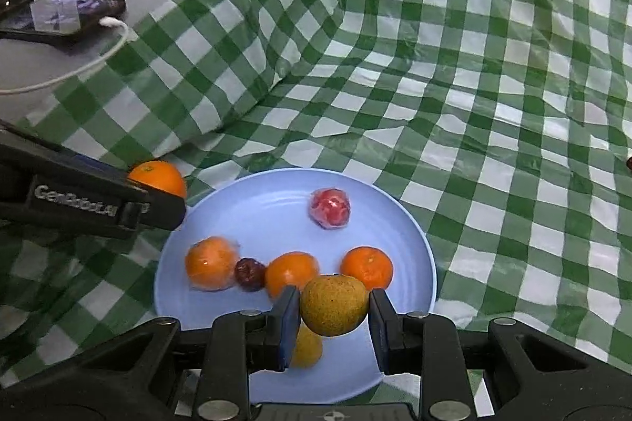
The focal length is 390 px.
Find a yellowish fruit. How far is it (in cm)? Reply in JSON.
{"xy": [334, 301], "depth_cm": 13.3}
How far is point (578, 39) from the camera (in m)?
0.412
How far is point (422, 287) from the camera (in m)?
0.267
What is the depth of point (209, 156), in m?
0.381
